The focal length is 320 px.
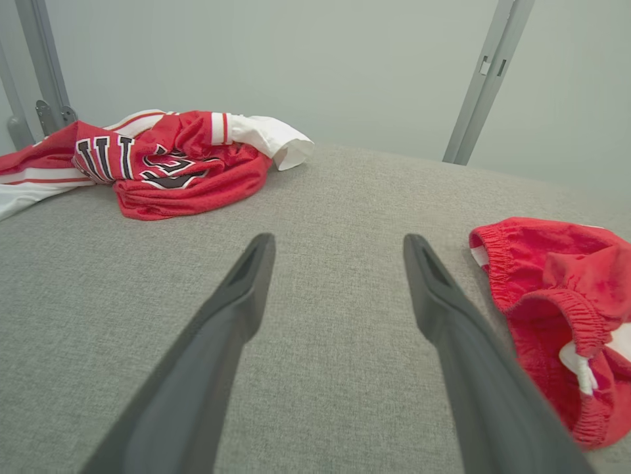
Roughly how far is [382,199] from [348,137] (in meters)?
0.453

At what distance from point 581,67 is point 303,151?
25.69 inches

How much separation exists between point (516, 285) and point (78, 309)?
307mm

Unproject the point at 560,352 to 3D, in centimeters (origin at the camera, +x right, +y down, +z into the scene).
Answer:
(14.4, 6.8, 18.0)

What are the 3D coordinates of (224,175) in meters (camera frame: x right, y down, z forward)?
(-0.080, -0.054, 0.286)

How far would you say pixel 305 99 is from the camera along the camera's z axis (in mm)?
691

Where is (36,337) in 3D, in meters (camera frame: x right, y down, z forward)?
(-0.161, 0.058, 0.186)

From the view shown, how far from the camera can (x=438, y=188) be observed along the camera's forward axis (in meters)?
0.372

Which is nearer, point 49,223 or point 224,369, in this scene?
point 224,369

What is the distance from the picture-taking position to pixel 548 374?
0.614 feet

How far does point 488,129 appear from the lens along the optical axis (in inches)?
27.79

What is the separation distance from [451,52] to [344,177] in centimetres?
45.5

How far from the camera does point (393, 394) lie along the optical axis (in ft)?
0.609

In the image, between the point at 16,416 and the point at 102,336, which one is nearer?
the point at 16,416

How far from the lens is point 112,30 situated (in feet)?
2.048

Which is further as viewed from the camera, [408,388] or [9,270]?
[9,270]

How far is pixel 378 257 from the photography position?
0.865 ft

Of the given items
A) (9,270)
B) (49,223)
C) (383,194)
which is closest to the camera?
(9,270)

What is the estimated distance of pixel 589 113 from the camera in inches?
25.62

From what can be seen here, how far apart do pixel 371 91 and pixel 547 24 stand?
354mm

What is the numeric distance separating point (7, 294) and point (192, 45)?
604 millimetres

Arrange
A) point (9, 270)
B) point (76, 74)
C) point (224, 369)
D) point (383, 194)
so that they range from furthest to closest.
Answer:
1. point (76, 74)
2. point (383, 194)
3. point (9, 270)
4. point (224, 369)

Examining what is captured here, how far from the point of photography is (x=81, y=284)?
0.712ft
